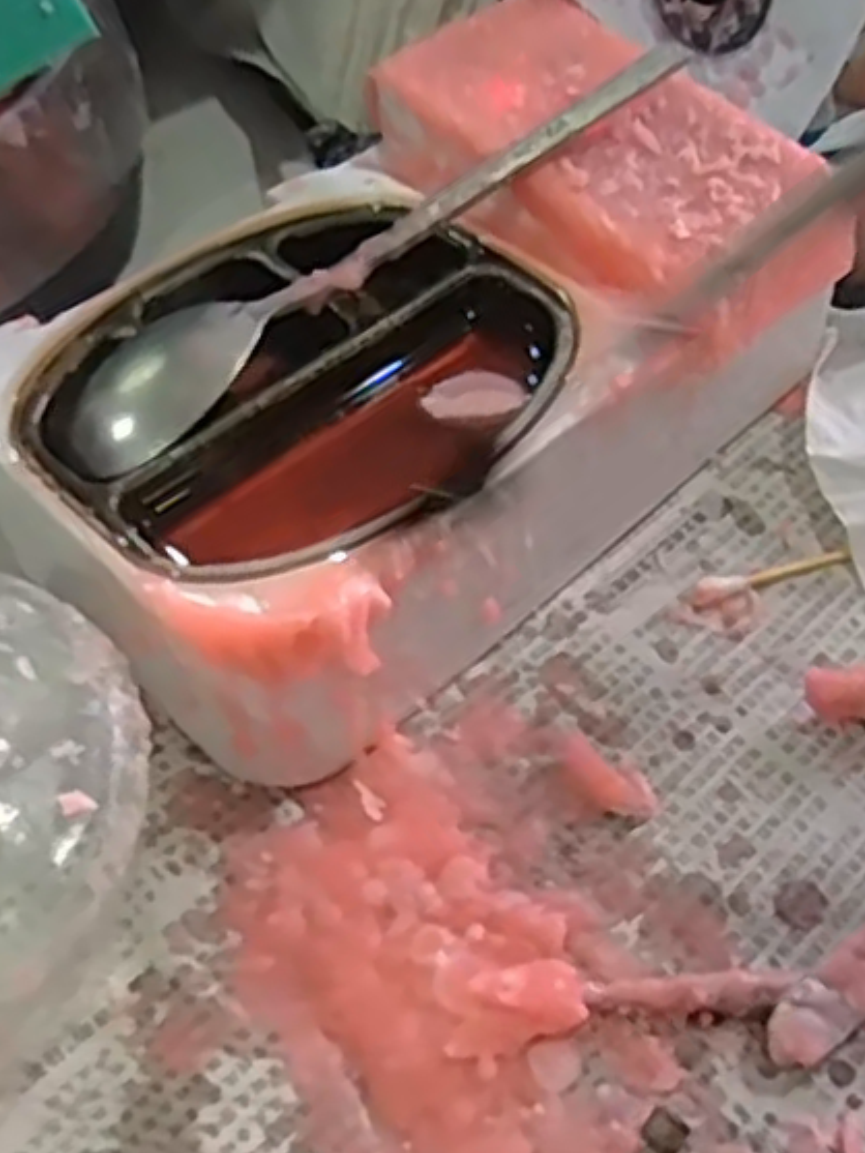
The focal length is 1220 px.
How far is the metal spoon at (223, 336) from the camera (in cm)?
27.5
